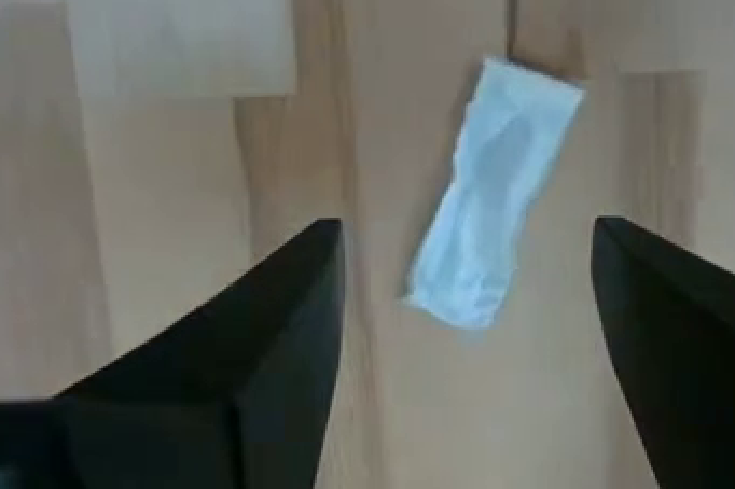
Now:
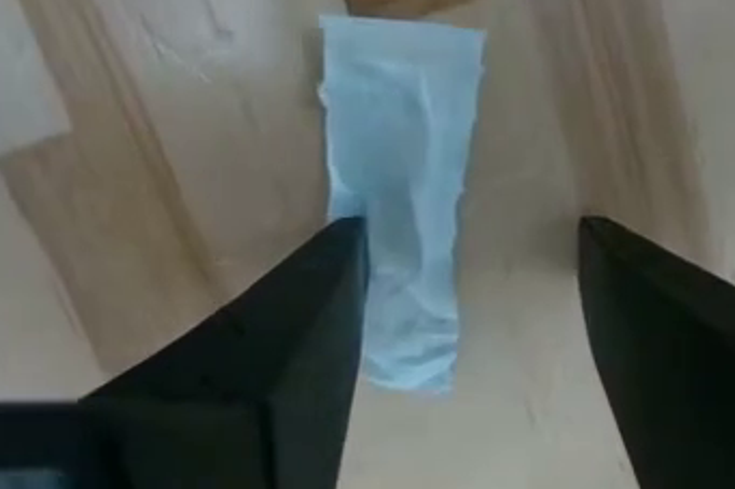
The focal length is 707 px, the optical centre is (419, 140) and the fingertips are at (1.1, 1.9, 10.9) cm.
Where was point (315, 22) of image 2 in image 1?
[481, 61]
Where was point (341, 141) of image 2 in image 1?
[469, 143]
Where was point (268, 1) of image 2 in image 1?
[455, 39]
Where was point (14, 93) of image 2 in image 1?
[263, 59]
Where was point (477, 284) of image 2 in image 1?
[527, 259]
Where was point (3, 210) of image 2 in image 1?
[224, 135]
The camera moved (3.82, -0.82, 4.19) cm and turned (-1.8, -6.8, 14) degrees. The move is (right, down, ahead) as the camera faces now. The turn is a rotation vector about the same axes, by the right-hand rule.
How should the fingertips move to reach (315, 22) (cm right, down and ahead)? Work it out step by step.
Same point in image 1: (481, 61)
Lens distortion: small
Corrected for the turn = (481, 61) rotated by (1.8, 6.8, -14) degrees = (542, 14)
Parallax in x = 542 - 315 = 227 px
Pixels from centre = 542 - 419 = 123 px
Depth = (focal length · move right - pixels from centre · move ahead) / parallax = (707 · 3.82 - 123 · 4.19) / 227 = (2700.74 - 515.37) / 227 = 2185.37 / 227 = 9.6 cm
Right of the camera = (x - centre x) · depth / focal length = (315 - 419) · 9.6 / 707 = -1.4 cm
Down from the camera = (y - centre y) · depth / focal length = (22 - 140) · 9.6 / 707 = -1.6 cm
Offset = (right, down, depth) - fingertips = (-1.4, -1.6, 9.6) - (1.1, 1.9, 10.9) = (-2.5, -3.5, -1.3) cm
Between the fingers? no
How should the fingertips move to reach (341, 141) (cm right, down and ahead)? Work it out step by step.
Same point in image 1: (469, 143)
Lens distortion: small
Corrected for the turn = (469, 143) rotated by (1.8, 6.8, -14) degrees = (550, 98)
Parallax in x = 550 - 341 = 209 px
Pixels from centre = 550 - 419 = 131 px
Depth = (focal length · move right - pixels from centre · move ahead) / parallax = (707 · 3.82 - 131 · 4.19) / 209 = (2700.74 - 548.89) / 209 = 2151.85 / 209 = 10.3 cm
Right of the camera = (x - centre x) · depth / focal length = (341 - 419) · 10.3 / 707 = -1.1 cm
Down from the camera = (y - centre y) · depth / focal length = (141 - 140) · 10.3 / 707 = 0.0 cm
Offset = (right, down, depth) - fingertips = (-1.1, 0.0, 10.3) - (1.1, 1.9, 10.9) = (-2.2, -1.9, -0.6) cm
Between the fingers? no
